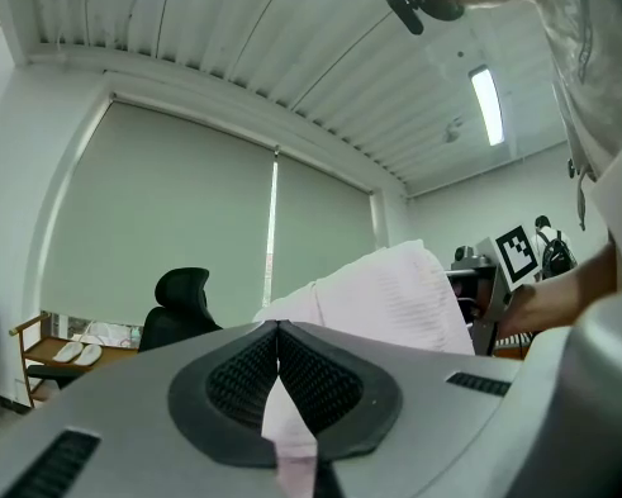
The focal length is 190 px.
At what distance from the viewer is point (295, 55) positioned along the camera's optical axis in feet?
3.80

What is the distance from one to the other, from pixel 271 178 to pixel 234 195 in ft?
1.58

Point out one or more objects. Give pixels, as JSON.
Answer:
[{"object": "garment", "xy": [403, 294]}]

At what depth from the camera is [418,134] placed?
86.13 inches

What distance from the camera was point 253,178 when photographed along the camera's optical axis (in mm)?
1736

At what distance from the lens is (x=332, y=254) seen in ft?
7.51

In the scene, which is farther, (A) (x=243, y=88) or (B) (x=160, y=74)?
(A) (x=243, y=88)

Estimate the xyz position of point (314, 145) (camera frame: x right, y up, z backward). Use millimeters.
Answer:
(75, 1213, -2056)

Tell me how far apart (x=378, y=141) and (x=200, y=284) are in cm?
271.7

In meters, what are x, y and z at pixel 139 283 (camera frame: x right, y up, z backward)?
(-1.181, -0.279, -1.024)

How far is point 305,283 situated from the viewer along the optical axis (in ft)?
6.49

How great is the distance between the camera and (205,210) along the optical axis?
1401 millimetres

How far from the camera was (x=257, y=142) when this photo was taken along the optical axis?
5.846ft

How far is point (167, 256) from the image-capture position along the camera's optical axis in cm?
117.5

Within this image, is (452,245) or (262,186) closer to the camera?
(262,186)

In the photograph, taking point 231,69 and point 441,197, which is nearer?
point 231,69

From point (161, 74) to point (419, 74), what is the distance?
2420 mm

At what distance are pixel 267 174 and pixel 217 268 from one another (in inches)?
42.59
